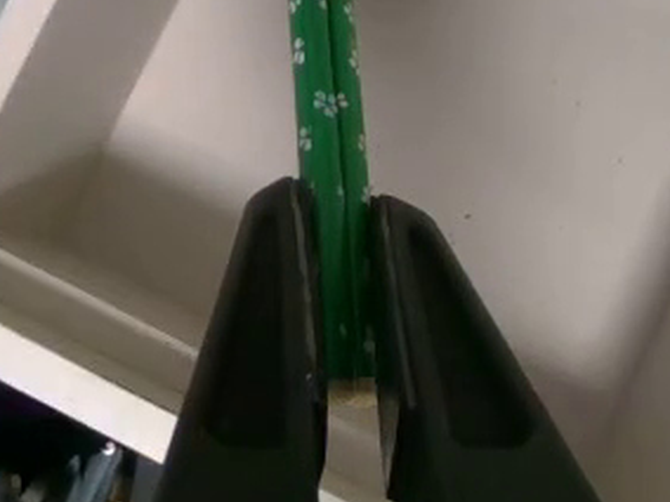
Who's farther from the camera here, the spot at pixel (461, 144) or the spot at pixel (312, 166)? Return JSON.
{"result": "spot at pixel (461, 144)"}
Looking at this photo, what's the depth of the spot at pixel (296, 218), in centimetres? Return JSON.
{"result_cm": 11.8}
Find the depth of the spot at pixel (421, 74). I need it in centimetres. Return JSON.
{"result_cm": 44.5}
